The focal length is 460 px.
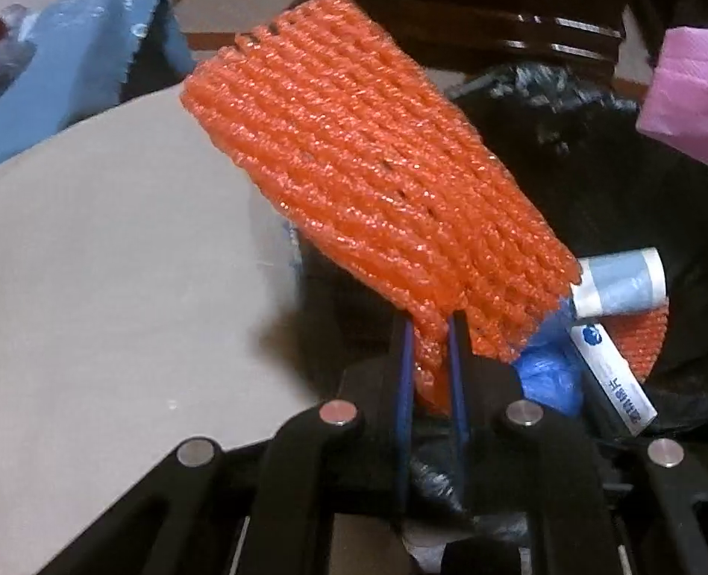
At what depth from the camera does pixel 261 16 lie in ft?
4.84

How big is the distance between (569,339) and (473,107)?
190 millimetres

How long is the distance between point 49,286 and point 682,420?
0.49 m

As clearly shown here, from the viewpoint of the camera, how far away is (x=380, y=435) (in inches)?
3.02

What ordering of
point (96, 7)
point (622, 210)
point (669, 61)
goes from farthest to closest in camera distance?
point (96, 7), point (622, 210), point (669, 61)

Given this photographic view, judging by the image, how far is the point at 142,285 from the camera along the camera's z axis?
0.32m

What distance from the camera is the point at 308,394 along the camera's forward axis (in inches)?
10.48

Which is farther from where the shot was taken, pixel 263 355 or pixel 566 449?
pixel 263 355

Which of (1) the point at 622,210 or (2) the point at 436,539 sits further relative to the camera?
(1) the point at 622,210

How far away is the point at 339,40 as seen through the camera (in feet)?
0.40

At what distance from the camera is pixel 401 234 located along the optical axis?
0.379ft

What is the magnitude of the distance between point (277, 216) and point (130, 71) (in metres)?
0.63

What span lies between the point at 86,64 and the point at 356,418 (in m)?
0.72

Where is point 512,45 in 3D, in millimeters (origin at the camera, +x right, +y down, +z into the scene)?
(392, -613, 1001)

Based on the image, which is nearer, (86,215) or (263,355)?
(263,355)

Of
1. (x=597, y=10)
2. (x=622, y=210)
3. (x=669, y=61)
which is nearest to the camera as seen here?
(x=669, y=61)

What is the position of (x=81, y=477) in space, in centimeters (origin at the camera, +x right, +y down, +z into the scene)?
(-18.9, 13.5, 25.3)

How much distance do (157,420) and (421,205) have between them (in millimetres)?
236

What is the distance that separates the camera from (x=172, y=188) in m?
0.36

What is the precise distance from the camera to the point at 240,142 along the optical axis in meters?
0.11

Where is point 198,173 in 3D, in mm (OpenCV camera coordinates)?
(-135, -92, 367)

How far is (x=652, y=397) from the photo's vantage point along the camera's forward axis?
30.2cm

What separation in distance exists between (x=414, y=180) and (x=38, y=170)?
1.558ft
